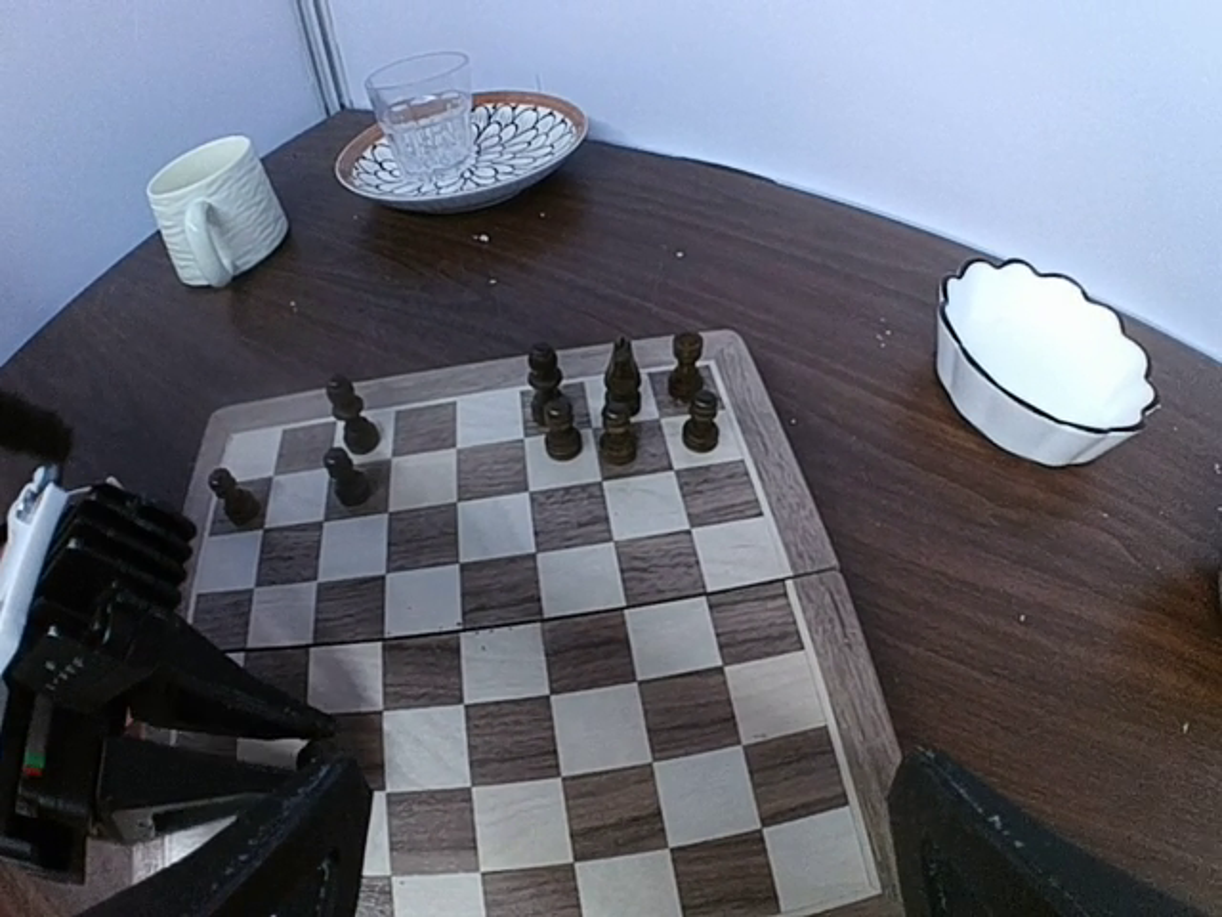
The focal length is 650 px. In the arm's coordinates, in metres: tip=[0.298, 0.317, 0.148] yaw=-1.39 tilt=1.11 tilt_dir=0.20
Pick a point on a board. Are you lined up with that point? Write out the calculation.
Board: pixel (592, 673)
Where the gripper would land if it went straight down: (647, 856)
Gap right in the picture ≈ -0.018 m
Gap up in the picture ≈ 0.065 m
Picture right, in the arm's axes = (cos(yaw), sin(yaw)) = (cos(-1.39), sin(-1.39)) = (0.180, -0.984)
Picture up, in the arm's axes = (-sin(yaw), cos(yaw)) = (0.984, 0.180)
Move = gap right × picture right + gap up × picture up = -0.018 × (0.180, -0.984) + 0.065 × (0.984, 0.180) = (0.061, 0.029) m
Target = tip + move = (0.298, 0.317) + (0.061, 0.029) = (0.359, 0.346) m
Length of the move = √(0.061² + 0.029²) = 0.068 m
Lined up (within 0.02 m)? 0.068 ≥ 0.02, so no
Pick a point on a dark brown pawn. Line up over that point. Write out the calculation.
Dark brown pawn: pixel (239, 505)
Where the gripper would land if it went straight down: (647, 856)
Gap right in the picture ≈ -0.176 m
Gap up in the picture ≈ 0.131 m
Picture right, in the arm's axes = (cos(yaw), sin(yaw)) = (cos(-1.39), sin(-1.39)) = (0.180, -0.984)
Picture up, in the arm's axes = (-sin(yaw), cos(yaw)) = (0.984, 0.180)
Move = gap right × picture right + gap up × picture up = -0.176 × (0.180, -0.984) + 0.131 × (0.984, 0.180) = (0.097, 0.197) m
Target = tip + move = (0.298, 0.317) + (0.097, 0.197) = (0.395, 0.514) m
Length of the move = √(0.097² + 0.197²) = 0.220 m
Lined up to begin with (within 0.02 m)? 0.220 ≥ 0.02, so no
